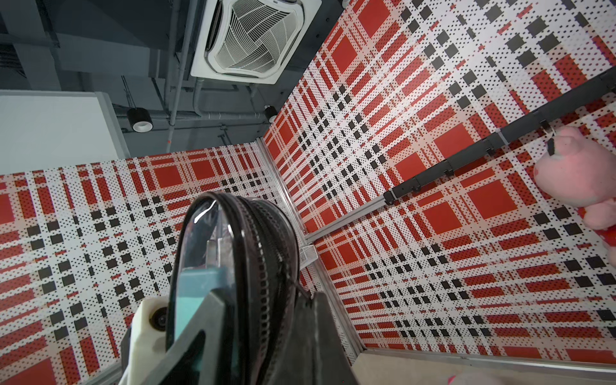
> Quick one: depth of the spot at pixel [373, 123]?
about 62.3 cm
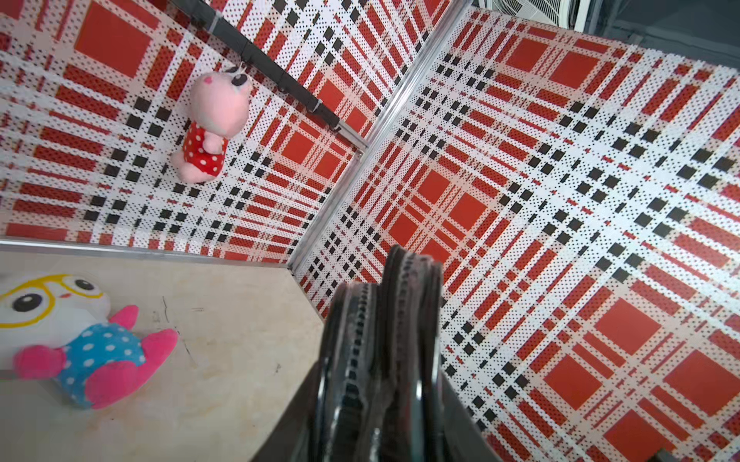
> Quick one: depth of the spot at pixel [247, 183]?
about 66.9 cm
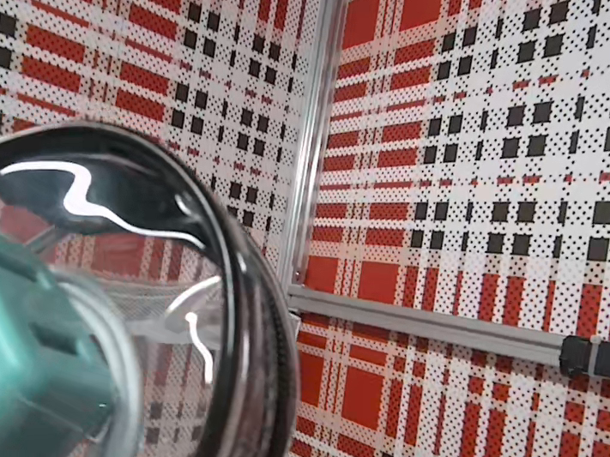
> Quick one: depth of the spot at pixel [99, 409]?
about 8.6 cm
